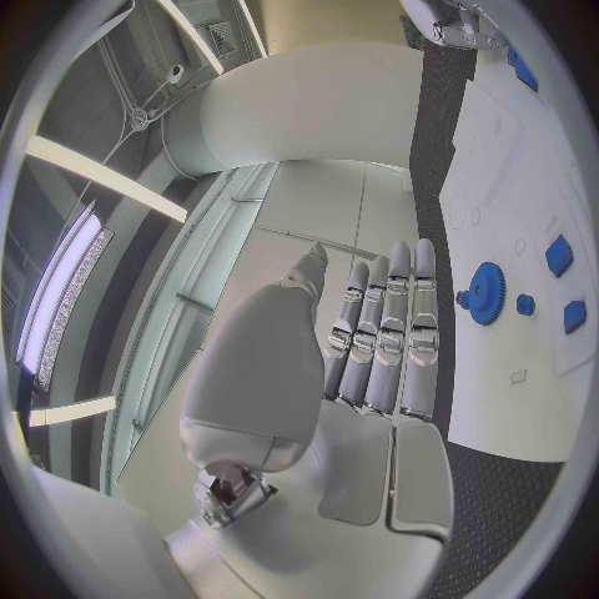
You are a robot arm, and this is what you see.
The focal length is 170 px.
<question>How far is pixel (257, 159) to pixel (172, 151)? Give it in feet.</question>
<answer>About 3.6 feet</answer>
<question>Depth to pixel (182, 217), please. Give it in feet.</question>
<answer>About 4.1 feet</answer>
<question>Say the depth of pixel (308, 199). Give it in feet.</question>
<answer>About 4.9 feet</answer>
<question>Any idea how far pixel (211, 150) is from pixel (316, 185)? Give it in feet.</question>
<answer>About 3.7 feet</answer>
<question>I want to know how far pixel (236, 145) is from the camera. Give it in feet.</question>
<answer>About 4.2 feet</answer>
